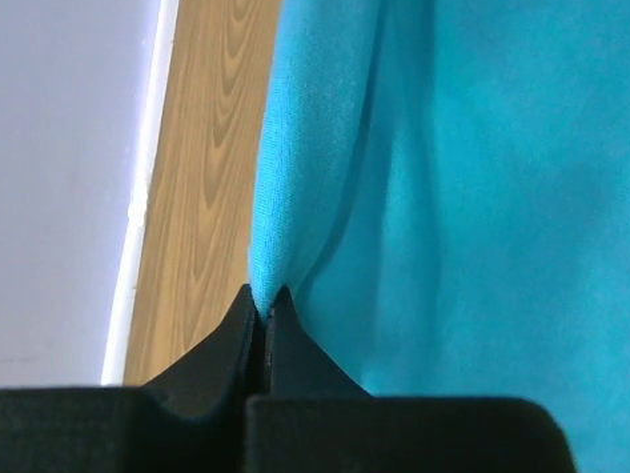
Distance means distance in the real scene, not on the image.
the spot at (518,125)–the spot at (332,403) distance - 0.141 m.
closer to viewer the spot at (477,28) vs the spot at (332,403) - The spot at (332,403).
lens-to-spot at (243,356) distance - 0.092 m.
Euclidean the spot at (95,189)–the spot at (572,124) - 0.305 m.
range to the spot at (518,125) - 0.154 m.
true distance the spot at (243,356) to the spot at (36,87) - 0.288 m.
